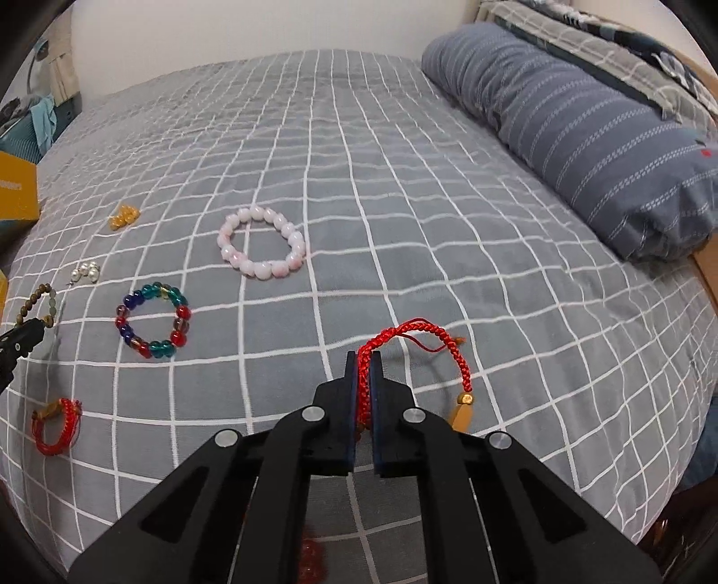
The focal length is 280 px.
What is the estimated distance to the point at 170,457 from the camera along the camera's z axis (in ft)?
0.346

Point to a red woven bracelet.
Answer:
(57, 426)

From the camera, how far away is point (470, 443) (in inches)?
2.60

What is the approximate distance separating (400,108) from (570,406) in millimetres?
601

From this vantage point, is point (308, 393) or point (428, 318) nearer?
point (308, 393)

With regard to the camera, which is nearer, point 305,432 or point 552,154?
point 305,432

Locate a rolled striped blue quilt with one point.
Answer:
(584, 130)

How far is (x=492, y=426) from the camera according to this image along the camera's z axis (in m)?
0.142

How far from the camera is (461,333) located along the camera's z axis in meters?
0.177

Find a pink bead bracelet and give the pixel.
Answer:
(263,243)

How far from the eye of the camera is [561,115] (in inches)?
10.43

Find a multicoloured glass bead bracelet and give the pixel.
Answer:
[154,320]

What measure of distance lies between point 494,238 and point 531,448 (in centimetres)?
18.0

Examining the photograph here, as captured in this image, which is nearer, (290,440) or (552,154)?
(290,440)

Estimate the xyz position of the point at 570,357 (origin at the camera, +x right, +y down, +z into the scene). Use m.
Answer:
(0.160, 0.051, 0.170)

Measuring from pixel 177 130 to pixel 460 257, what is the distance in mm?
555

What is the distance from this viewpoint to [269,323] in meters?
0.165

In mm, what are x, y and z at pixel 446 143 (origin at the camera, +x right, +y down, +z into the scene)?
(133, -247, 399)

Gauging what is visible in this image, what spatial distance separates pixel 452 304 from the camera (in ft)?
0.624

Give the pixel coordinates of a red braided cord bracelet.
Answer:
[418,335]

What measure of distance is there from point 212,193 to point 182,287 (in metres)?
0.129

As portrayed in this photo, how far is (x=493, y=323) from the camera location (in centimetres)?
18.6
